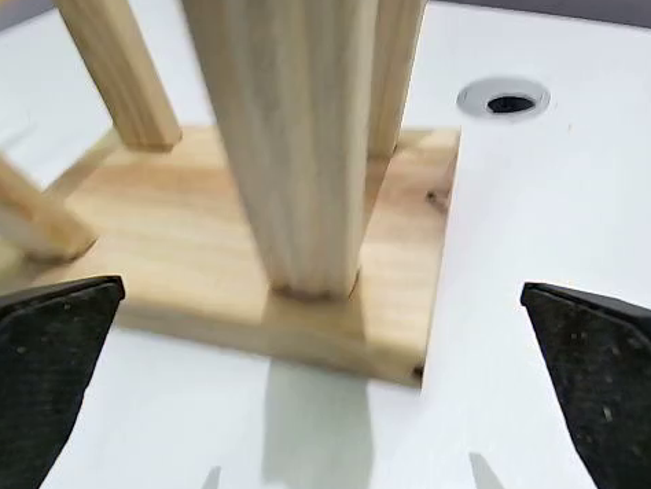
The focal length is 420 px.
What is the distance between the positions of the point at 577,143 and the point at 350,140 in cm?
19.7

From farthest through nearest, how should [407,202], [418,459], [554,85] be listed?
1. [554,85]
2. [407,202]
3. [418,459]

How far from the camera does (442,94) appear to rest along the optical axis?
307mm

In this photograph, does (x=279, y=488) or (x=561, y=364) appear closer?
(x=561, y=364)

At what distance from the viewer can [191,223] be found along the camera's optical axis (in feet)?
0.693

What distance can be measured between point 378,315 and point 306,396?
0.042 meters

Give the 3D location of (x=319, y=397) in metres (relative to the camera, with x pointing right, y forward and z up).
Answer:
(-0.002, 0.159, -0.059)

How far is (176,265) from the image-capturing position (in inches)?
7.50

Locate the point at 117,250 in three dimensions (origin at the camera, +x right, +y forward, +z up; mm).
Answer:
(-101, 203, -3)

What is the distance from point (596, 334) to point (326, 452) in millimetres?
103

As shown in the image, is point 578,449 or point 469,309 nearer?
point 578,449

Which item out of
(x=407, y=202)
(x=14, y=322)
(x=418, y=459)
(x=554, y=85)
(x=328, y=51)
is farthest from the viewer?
(x=554, y=85)

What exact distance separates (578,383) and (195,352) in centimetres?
14.8

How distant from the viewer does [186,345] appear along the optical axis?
18.4 centimetres

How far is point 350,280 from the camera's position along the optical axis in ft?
0.524

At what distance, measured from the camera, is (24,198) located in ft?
0.562

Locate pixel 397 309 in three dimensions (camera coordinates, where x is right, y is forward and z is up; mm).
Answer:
(28, 158, -25)

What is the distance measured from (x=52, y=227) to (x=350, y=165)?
14.7 centimetres

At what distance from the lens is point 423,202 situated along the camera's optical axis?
0.653 ft

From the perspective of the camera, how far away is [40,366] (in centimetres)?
7.2

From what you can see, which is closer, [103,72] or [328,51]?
[328,51]

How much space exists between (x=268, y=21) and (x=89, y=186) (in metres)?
0.207

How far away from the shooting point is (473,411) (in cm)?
14.7
